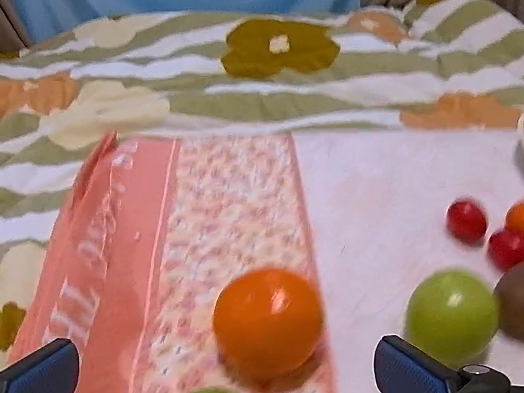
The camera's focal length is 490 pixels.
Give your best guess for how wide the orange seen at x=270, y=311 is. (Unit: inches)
2.3
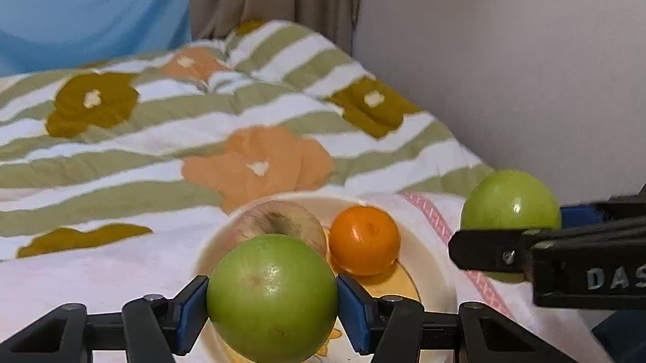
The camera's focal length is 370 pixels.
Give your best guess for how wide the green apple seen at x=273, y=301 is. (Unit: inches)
1.9
